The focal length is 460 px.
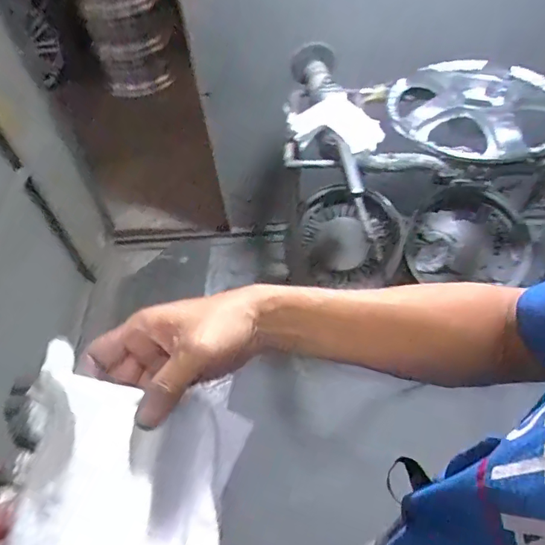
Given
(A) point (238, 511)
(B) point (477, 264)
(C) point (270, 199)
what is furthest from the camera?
(C) point (270, 199)

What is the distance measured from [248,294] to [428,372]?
7.30 inches

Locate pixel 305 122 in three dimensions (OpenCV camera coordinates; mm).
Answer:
(79, -362, 1114)

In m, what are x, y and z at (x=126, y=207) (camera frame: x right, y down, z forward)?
(-0.585, -0.260, 1.860)

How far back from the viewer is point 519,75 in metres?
1.143

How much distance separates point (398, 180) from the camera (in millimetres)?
1129

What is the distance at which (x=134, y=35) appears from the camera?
2.009 meters

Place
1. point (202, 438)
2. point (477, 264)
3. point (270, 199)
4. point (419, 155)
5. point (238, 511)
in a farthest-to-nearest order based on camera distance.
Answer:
point (270, 199)
point (477, 264)
point (238, 511)
point (419, 155)
point (202, 438)

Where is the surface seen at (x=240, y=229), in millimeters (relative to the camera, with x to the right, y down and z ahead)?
(-125, -170, 1822)

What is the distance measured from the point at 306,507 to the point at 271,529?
112mm

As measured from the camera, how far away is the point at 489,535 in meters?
0.271

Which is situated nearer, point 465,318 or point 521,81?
point 465,318

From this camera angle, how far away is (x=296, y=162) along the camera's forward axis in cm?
108.4

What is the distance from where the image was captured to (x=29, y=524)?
30.3cm

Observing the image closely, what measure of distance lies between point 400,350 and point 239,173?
4.611 ft

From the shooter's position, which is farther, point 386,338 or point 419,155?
point 419,155

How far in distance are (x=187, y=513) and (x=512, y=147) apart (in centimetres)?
98.6

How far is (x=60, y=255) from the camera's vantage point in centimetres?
152.3

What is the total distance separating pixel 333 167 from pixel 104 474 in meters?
0.881

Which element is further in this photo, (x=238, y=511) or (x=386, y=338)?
(x=238, y=511)

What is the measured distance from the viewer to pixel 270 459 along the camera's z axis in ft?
4.268

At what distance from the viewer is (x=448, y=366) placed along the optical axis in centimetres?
42.2

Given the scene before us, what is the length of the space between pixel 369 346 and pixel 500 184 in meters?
1.056
